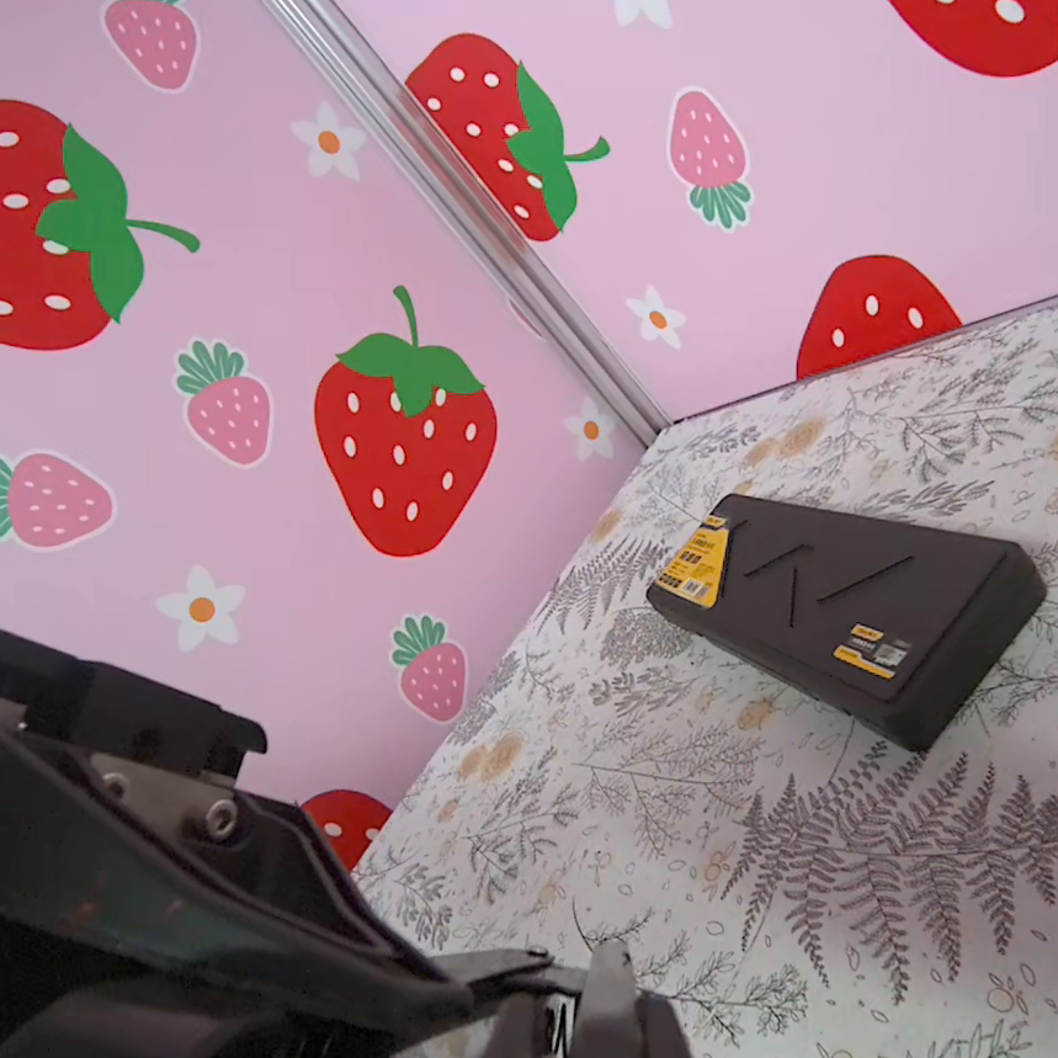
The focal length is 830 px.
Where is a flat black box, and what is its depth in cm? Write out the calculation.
Pixel: (843, 615)
Edges: (794, 688), (885, 518)
Size in the image = sqrt((885 - 794)^2 + (688 - 518)^2) = 193 px
Actual size: about 9.3 cm
Depth = focal length * actual size / size in the image = 830 * 9.3 / 193 = 40.0 cm
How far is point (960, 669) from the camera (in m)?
0.33
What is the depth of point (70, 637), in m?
0.62
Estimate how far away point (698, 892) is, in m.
0.37
